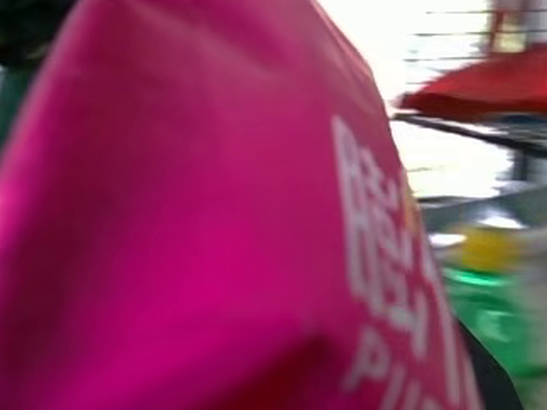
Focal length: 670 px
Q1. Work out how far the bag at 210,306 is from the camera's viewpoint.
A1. 46 millimetres

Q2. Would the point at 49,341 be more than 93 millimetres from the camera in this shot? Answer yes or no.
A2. No

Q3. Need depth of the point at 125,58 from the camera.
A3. 54 millimetres

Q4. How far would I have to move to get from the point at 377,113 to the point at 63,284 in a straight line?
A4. 36 millimetres

